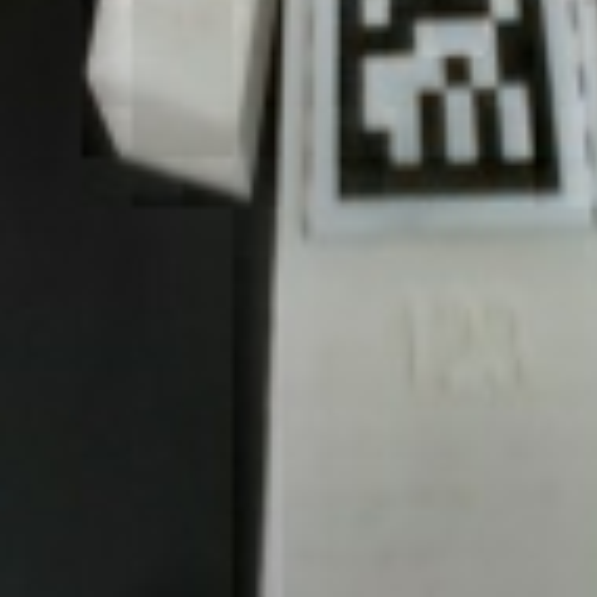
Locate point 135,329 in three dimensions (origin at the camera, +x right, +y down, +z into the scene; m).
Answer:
(-0.035, 0.004, 0.221)

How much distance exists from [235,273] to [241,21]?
36 mm

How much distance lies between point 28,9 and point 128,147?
0.032 metres

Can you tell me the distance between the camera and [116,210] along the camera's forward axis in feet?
0.737

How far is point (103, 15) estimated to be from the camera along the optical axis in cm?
20.2

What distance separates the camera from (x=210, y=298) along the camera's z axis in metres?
0.221

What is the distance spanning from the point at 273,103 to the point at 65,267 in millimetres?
50

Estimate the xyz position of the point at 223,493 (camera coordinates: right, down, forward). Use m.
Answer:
(-0.016, 0.023, 0.216)

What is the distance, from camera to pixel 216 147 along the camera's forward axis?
20.9 cm

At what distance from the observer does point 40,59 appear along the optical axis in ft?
0.754

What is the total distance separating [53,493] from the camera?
21.8 centimetres

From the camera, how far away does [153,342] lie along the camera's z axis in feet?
0.725

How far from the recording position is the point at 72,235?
8.84 inches

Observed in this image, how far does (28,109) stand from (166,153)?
34 mm

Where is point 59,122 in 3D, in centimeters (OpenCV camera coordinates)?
(-5.3, -2.2, 22.8)

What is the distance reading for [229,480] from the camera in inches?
8.51
